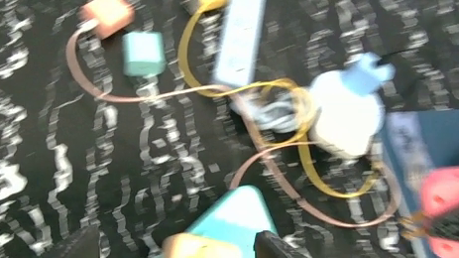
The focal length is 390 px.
If the gripper moved left, as seen from its wrist camera, would that carry it toward the white adapter at (349,108)?
no
If the robot must leave behind whichever item appears nearer the top of the photo, which of the white adapter at (349,108) or the orange plug at (114,14) does it take?
the white adapter
If the image were spun a whole turn in its own plane, would the white adapter at (349,108) lie to the right or left of the orange plug at (114,14)?
right
Does the right half of the photo contain less or more of the orange plug at (114,14) than the left half?
less
Starting a slow upward pan at the bottom of the picture, which would a viewer see before the other: the orange plug at (114,14) or the white adapter at (349,108)?
the white adapter
